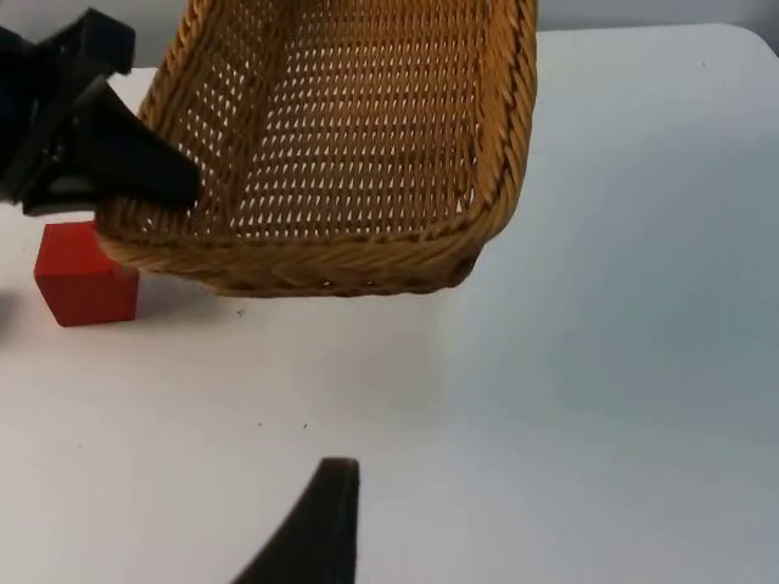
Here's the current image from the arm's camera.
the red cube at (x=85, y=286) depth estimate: 484 mm
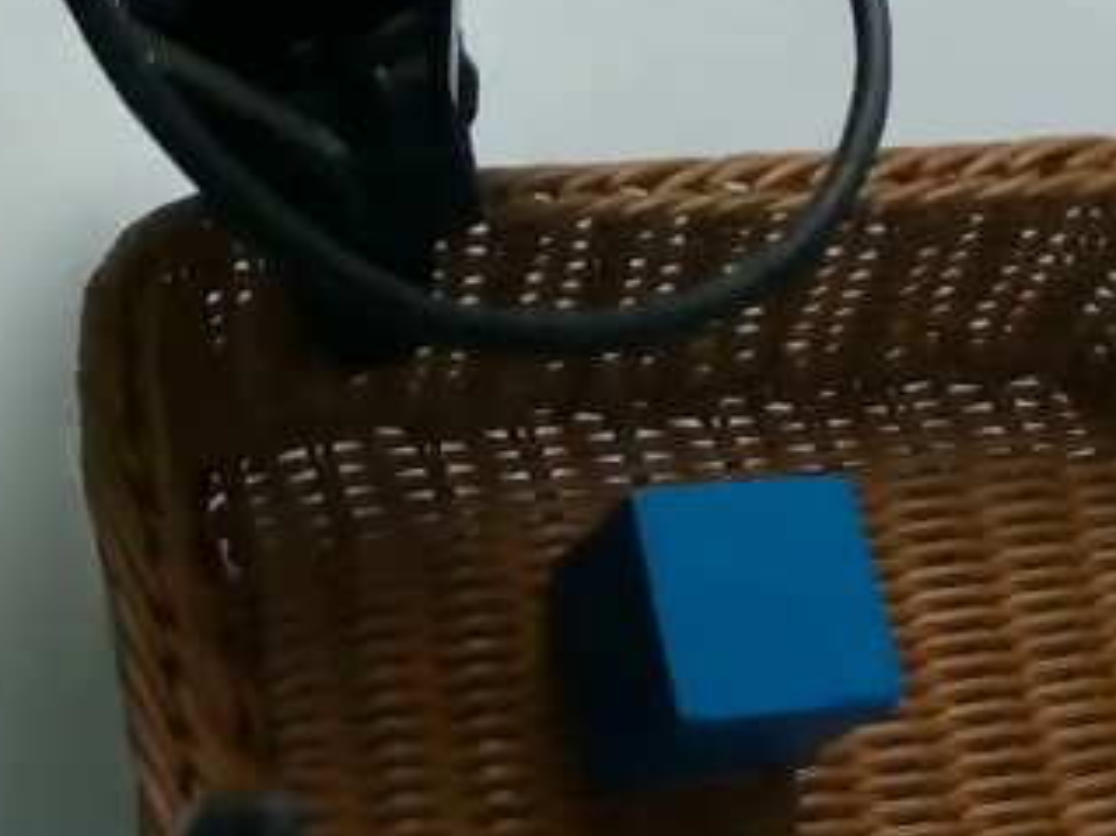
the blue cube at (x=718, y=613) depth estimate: 440 mm
